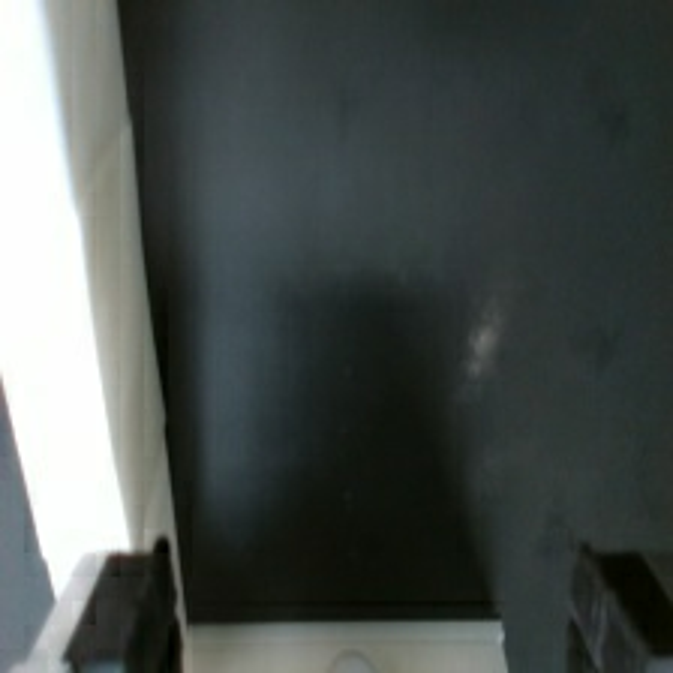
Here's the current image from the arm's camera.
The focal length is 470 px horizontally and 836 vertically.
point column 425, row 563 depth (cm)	16.6
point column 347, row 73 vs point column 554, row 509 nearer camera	point column 347, row 73
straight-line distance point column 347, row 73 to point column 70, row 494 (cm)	8.5
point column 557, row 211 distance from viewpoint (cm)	12.7
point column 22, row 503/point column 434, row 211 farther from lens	point column 22, row 503
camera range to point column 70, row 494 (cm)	11.0
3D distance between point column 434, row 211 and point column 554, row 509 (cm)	7.8
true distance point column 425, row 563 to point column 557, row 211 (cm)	8.0
